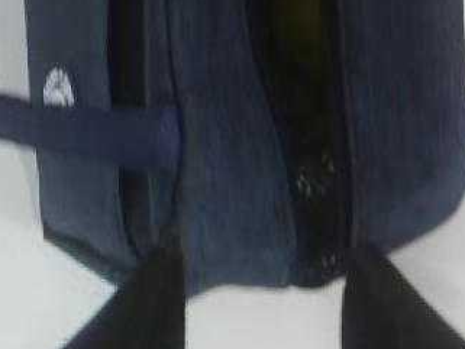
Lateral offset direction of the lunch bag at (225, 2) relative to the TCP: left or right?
Pretty sure it's left.
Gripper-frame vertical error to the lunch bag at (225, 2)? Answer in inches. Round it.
It's 1 in up in the gripper's frame.
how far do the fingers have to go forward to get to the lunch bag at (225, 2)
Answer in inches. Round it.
I'd say 5 in.
